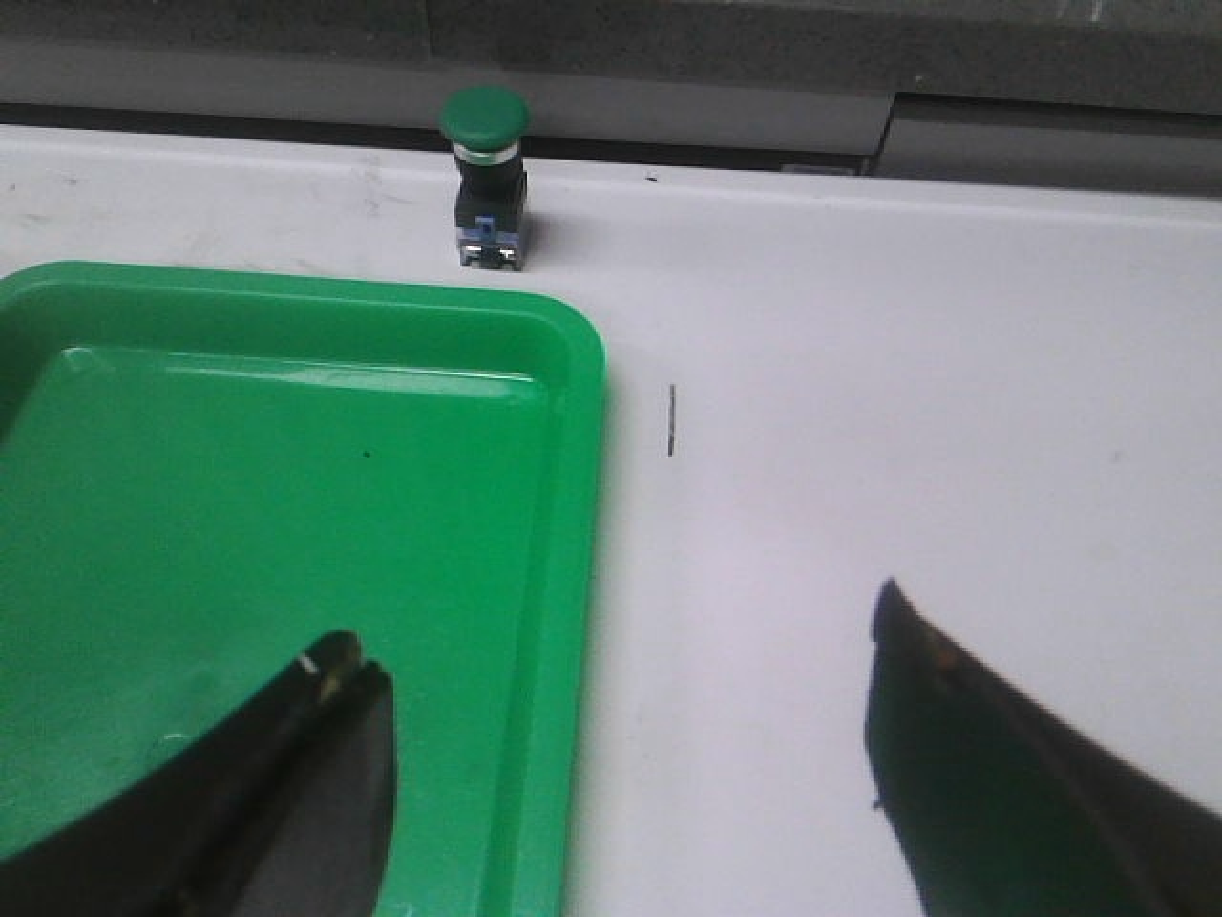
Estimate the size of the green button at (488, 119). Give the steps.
Actual size ≈ 3.6 cm
Edges: (442, 119), (527, 119)
Size in pixels = 527 - 442 = 85 px
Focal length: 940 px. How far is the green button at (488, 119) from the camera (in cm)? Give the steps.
Depth = focal length · actual size / size in pixels = 940 · 3.6 / 85 = 39.8 cm
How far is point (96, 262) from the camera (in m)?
0.397
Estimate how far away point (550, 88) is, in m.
0.466
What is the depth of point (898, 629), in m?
0.105
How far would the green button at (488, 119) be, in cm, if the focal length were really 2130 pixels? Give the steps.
Depth = focal length · actual size / size in pixels = 2130 · 3.6 / 85 = 90.2 cm
